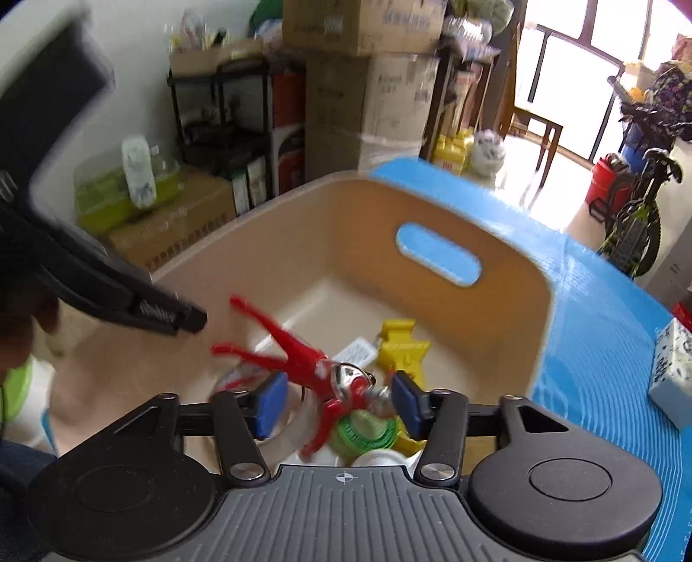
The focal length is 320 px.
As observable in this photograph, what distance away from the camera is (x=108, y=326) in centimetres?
15.1

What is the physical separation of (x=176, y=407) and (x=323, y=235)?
0.757 ft

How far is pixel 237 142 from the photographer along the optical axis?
0.92 metres

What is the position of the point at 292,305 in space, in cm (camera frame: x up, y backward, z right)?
(-0.2, -30.3, -4.9)

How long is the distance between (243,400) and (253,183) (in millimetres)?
1083

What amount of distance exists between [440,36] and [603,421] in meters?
1.18

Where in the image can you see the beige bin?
(510,311)

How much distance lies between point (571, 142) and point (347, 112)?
2.63 metres

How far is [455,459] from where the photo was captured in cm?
6.1

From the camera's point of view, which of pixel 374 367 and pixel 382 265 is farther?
pixel 382 265

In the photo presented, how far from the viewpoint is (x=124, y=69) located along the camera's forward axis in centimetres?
64.5

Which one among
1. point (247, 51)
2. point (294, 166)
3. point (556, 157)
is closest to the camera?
point (247, 51)

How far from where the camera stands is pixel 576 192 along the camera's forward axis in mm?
1700

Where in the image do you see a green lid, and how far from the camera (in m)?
(368, 430), 0.189 m

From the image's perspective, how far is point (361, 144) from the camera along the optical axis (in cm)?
87.5

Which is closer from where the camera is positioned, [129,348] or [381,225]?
[129,348]

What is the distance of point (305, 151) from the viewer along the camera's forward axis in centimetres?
104.2

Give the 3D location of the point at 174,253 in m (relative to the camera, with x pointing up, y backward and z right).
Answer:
(0.147, -0.837, -0.491)

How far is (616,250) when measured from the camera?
18.56 inches
